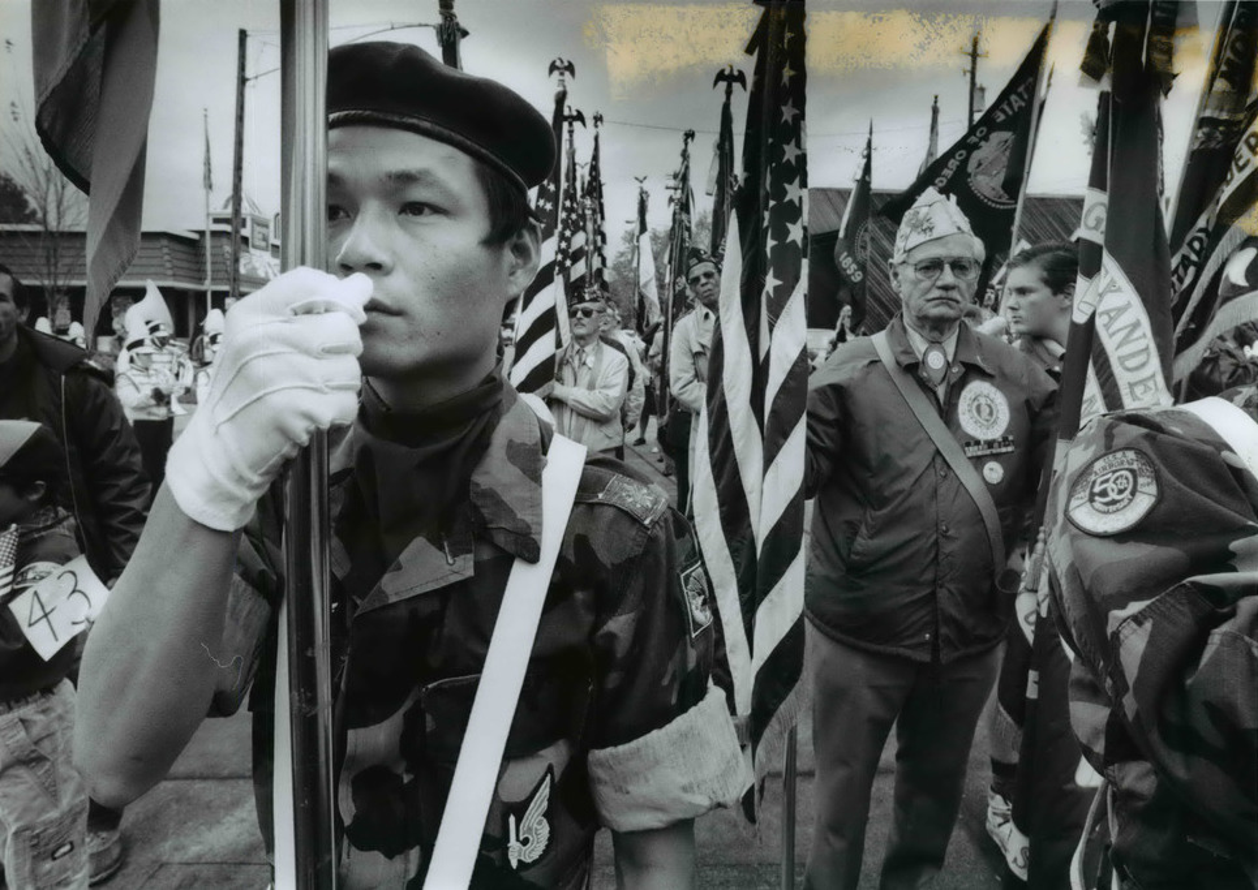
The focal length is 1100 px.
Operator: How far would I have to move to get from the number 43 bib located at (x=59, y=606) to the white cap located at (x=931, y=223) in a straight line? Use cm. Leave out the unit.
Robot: 186
